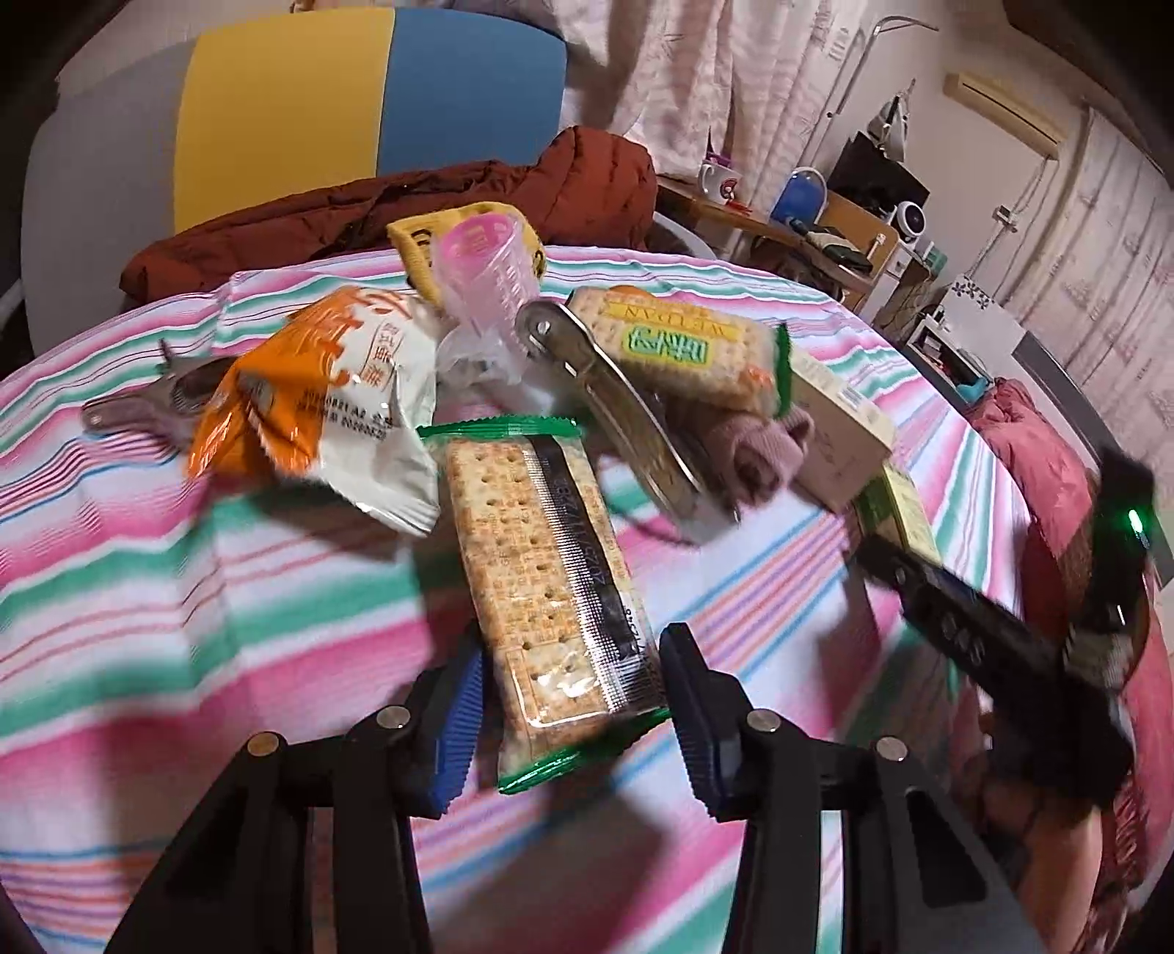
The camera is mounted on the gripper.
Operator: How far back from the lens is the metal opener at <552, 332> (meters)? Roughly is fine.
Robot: Estimated at 0.15 meters.
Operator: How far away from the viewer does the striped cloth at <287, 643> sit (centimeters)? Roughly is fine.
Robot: Roughly 10 centimeters.
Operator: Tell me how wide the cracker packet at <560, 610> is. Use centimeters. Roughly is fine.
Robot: Approximately 4 centimeters.
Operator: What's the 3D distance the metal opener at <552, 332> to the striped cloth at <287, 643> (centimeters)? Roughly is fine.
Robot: 13 centimeters
